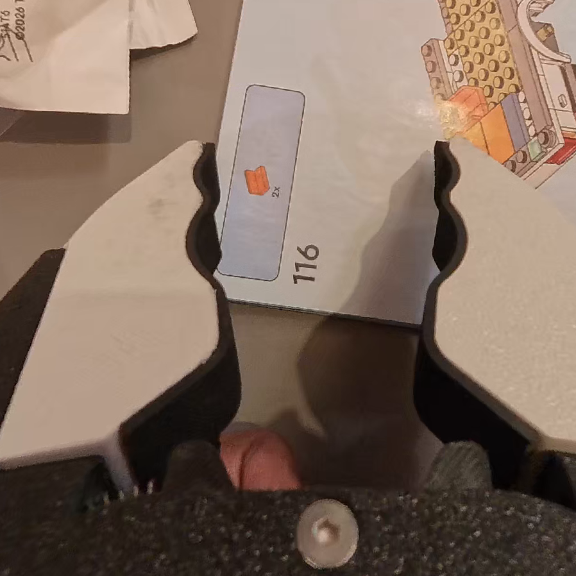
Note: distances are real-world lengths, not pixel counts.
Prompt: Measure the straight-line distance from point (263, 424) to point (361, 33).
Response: 115 mm

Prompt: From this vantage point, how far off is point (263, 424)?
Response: 154 mm

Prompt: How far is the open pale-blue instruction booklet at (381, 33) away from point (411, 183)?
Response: 45 mm

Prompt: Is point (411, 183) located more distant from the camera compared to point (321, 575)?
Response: yes

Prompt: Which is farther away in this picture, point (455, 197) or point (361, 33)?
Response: point (361, 33)

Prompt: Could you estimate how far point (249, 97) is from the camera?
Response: 142 mm

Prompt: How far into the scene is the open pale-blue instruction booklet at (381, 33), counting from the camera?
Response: 138 mm

